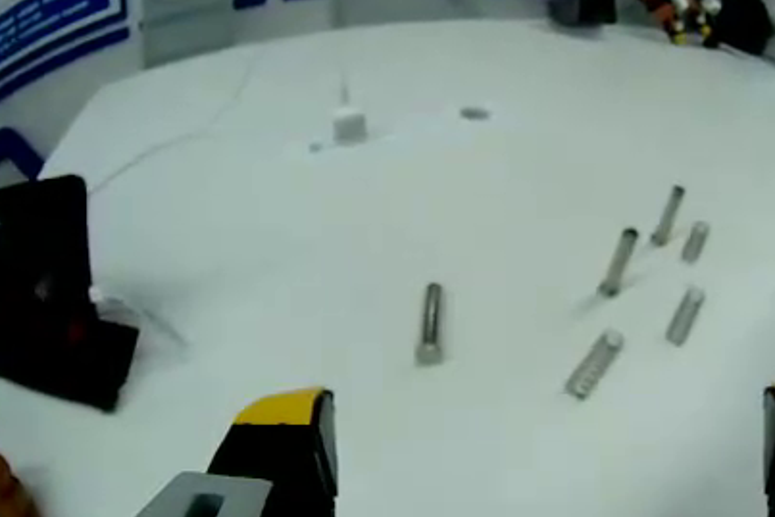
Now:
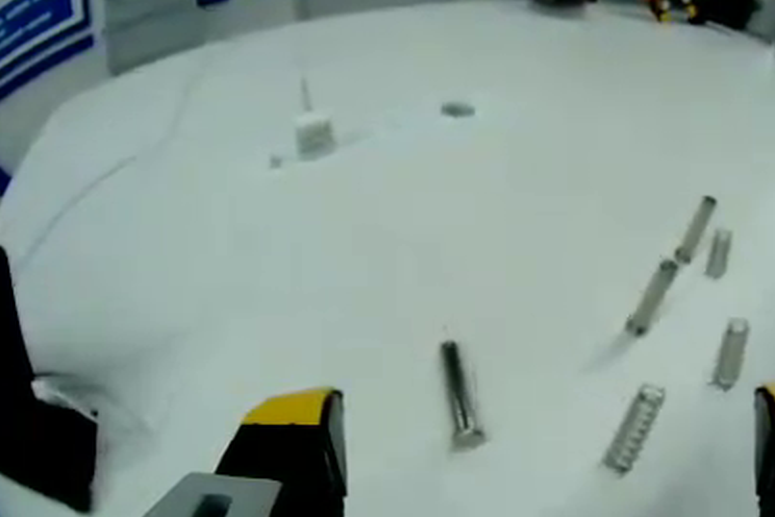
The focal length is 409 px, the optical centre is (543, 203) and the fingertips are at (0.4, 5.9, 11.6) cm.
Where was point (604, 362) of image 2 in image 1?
[576, 315]
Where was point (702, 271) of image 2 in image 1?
[677, 255]
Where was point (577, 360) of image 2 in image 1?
[552, 313]
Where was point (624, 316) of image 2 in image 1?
[597, 282]
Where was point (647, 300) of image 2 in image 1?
[615, 265]
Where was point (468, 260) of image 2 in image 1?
[469, 233]
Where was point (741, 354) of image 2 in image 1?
[693, 317]
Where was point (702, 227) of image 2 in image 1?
[674, 213]
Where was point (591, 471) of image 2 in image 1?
[553, 398]
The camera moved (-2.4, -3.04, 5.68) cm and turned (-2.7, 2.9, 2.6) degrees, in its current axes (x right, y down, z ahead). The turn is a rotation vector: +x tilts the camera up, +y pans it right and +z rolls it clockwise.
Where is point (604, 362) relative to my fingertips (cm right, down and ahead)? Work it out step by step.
Same point in image 1: (576, 315)
Lens distortion: too large to triangulate
Depth by eye ≈ 22.8 cm
Right of the camera ≈ 3.6 cm
Down from the camera ≈ 9.4 cm
Offset = (right, down, depth) − fingertips = (3.6, 9.4, 22.8) − (0.4, 5.9, 11.6) = (3.2, 3.5, 11.2) cm
Between the fingers? no
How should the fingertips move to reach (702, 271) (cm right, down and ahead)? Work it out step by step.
Same point in image 1: (677, 255)
Lens distortion: too large to triangulate
Depth by eye ≈ 30.4 cm
Right of the camera ≈ 12.6 cm
Down from the camera ≈ 5.4 cm
Offset = (right, down, depth) − fingertips = (12.6, 5.4, 30.4) − (0.4, 5.9, 11.6) = (12.2, -0.5, 18.8) cm
Between the fingers? no
